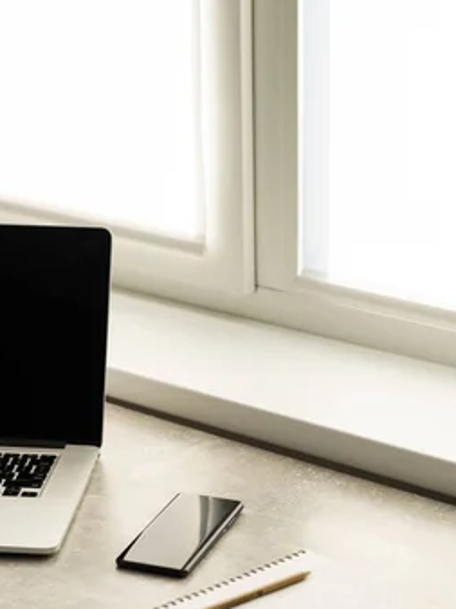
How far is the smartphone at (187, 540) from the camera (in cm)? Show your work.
Opposite edges: (116, 564), (242, 504)
Physical span across the line of sight ≈ 13.0 cm
Apparent span = √((242 - 116)² + (564 - 504)²) = 140 px
Focal length ≈ 1560 px
Distance = focal length × physical span / apparent span = 1560 × 13.0 / 140 = 144.9 cm
